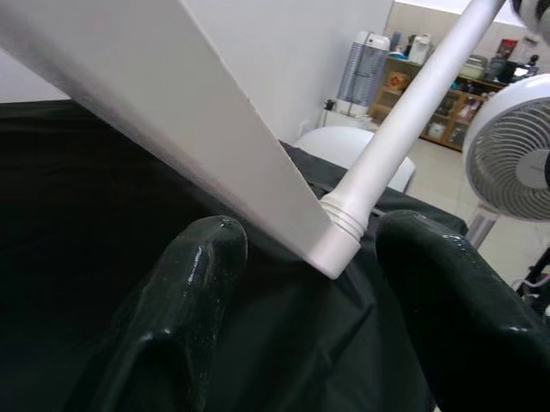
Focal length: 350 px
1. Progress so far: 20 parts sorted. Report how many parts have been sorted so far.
20 parts
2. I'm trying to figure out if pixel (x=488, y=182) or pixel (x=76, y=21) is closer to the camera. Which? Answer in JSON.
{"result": "pixel (x=76, y=21)"}
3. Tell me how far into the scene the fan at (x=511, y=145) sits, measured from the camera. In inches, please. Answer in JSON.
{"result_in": 22.5}
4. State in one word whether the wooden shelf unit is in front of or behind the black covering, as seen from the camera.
Behind
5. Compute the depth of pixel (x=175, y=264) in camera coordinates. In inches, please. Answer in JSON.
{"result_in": 2.7}
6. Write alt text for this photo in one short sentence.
Two black gripper fingers reach toward a white angled piece above a black covering, with a room behind.
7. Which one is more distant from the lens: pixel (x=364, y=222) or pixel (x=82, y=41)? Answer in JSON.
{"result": "pixel (x=364, y=222)"}
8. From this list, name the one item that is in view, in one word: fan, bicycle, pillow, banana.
Fan
